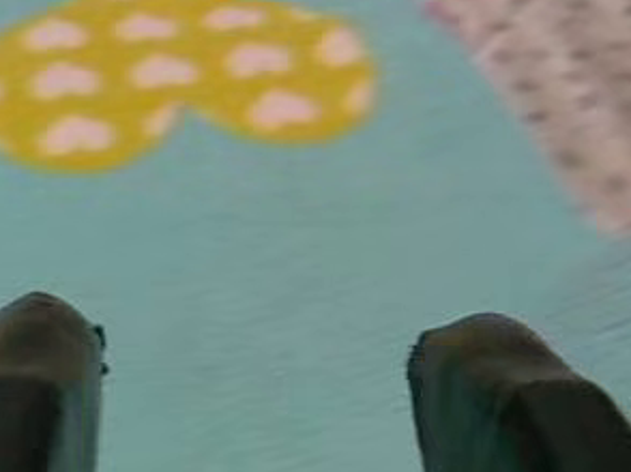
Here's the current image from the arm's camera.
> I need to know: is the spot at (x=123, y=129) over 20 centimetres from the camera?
yes
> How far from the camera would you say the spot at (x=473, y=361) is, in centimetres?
approx. 9.0 centimetres
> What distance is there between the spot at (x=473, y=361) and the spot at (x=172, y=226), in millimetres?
approx. 149 millimetres
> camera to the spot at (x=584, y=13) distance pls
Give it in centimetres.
approx. 34.2 centimetres
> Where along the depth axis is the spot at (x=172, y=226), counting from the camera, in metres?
approx. 0.228 metres
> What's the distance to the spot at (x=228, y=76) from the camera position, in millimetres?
approx. 284 millimetres
